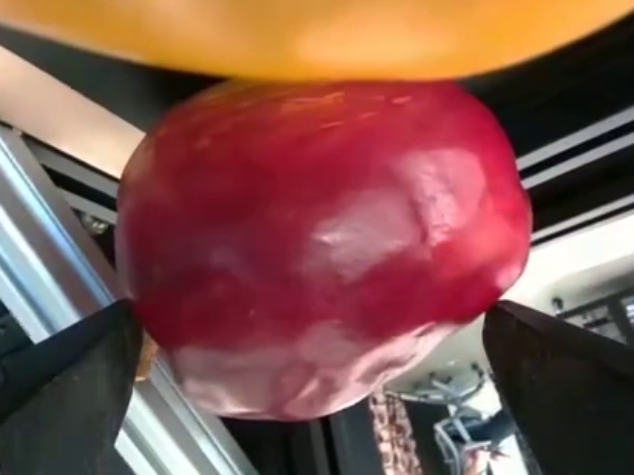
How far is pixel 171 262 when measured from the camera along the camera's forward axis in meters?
0.09

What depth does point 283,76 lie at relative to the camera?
90 mm

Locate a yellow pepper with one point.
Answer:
(250, 3)

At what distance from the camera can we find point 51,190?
123 mm

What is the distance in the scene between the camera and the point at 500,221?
88mm

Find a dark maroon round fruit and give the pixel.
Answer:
(320, 244)

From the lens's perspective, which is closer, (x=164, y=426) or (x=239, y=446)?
(x=164, y=426)

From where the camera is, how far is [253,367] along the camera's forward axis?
90mm

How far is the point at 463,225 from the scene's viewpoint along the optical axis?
0.08 m

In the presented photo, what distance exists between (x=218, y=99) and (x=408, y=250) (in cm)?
4.3

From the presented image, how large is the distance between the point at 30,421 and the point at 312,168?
0.05 metres

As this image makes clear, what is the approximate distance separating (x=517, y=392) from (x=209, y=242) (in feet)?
0.21

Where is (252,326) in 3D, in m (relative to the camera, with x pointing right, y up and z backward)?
(-0.011, -0.015, -0.085)

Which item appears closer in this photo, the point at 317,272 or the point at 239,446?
the point at 317,272

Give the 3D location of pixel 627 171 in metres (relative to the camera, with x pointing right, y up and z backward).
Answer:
(0.100, 0.021, -0.169)

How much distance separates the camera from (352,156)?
8.0cm

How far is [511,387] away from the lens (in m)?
0.10
